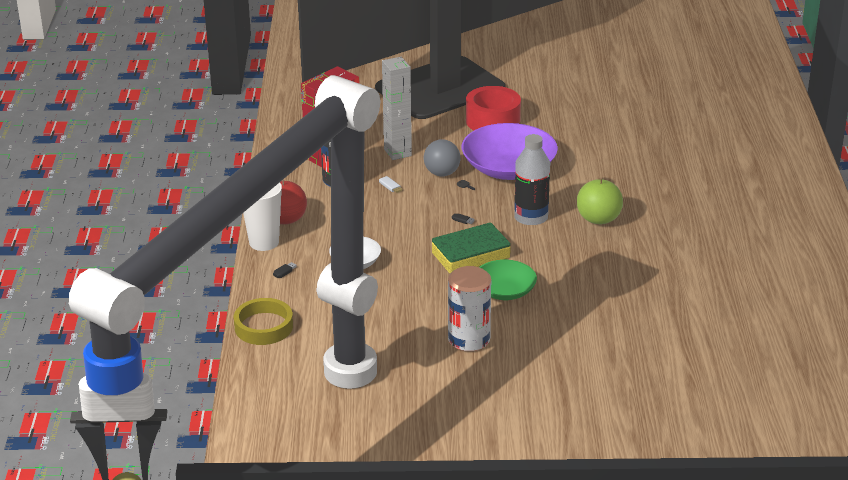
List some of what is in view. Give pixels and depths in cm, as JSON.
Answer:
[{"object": "cup", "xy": [264, 220], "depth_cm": 277.0}]

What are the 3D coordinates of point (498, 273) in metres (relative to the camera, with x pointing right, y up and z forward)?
(0.123, -0.055, 2.735)

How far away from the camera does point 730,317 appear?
2.645 metres

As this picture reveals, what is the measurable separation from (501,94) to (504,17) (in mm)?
194

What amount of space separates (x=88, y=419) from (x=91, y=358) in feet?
0.323

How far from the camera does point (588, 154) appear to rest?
3065 millimetres

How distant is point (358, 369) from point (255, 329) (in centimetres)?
20.1

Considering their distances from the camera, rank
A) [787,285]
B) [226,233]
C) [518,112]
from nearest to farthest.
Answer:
[787,285] → [518,112] → [226,233]

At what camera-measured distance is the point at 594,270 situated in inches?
108.48

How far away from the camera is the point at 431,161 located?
9.737ft

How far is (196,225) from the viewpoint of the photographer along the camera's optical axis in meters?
2.073

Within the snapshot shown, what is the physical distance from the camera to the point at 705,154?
3.061 m

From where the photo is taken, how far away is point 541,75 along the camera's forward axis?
3320 mm

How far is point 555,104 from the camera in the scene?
322.1cm

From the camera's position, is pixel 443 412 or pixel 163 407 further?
pixel 163 407

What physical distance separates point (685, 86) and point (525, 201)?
600 mm

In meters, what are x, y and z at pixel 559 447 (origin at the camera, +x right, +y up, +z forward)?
(0.195, -0.299, 2.389)

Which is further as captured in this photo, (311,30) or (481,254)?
(311,30)
